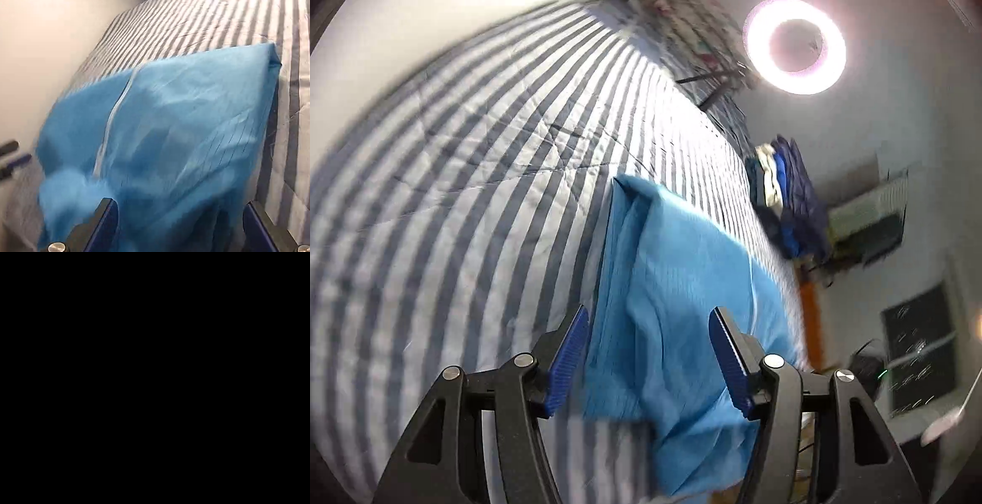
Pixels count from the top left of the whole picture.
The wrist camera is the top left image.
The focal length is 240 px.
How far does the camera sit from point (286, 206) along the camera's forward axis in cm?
18.0

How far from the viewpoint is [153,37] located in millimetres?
493

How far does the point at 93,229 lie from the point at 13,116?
0.525 meters

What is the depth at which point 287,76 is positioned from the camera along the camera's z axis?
242mm

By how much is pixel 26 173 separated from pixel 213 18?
56.0 centimetres

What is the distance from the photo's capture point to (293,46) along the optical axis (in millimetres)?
255

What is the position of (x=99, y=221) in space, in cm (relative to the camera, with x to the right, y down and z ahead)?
(-2.6, 4.3, 9.9)

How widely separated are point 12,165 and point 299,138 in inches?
14.82

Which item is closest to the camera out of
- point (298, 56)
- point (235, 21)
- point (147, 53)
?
point (298, 56)

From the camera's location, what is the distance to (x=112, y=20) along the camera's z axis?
2.253 feet

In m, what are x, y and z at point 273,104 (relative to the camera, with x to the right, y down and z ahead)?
(0.131, -0.025, 0.238)

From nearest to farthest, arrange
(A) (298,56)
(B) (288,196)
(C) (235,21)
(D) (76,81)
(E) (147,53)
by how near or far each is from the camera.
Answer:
(B) (288,196) → (A) (298,56) → (C) (235,21) → (E) (147,53) → (D) (76,81)

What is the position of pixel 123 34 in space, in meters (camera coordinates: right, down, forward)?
(-0.090, -0.252, 0.611)

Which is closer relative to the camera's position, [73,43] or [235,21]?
[235,21]

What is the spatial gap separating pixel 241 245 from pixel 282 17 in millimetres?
317

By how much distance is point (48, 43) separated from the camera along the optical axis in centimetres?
55.0

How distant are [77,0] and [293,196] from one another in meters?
0.693

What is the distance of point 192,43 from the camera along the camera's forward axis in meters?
0.388

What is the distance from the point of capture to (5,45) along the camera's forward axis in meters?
0.465

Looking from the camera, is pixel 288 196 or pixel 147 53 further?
pixel 147 53

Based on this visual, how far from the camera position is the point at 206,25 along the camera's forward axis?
0.394 m

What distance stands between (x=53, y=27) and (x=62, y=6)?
0.072 meters

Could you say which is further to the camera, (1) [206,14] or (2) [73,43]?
(2) [73,43]
